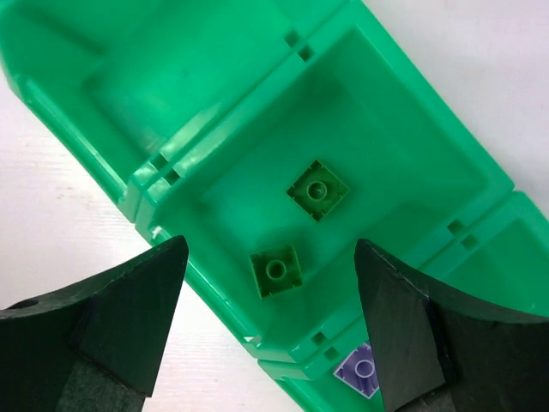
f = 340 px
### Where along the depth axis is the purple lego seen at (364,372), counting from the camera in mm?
The depth is 229 millimetres.

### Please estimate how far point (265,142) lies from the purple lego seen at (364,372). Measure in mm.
About 172 millimetres apart.

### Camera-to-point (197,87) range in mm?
Roughly 237 millimetres from the viewpoint.

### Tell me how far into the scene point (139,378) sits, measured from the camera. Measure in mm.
It's roughly 102 millimetres from the lens.

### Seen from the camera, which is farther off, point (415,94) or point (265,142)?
Point (265,142), by depth.

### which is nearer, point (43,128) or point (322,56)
I'd say point (322,56).

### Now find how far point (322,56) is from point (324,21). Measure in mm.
About 15 millimetres, straight-line.

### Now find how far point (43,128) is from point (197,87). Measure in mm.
Roughly 122 millimetres in a straight line.

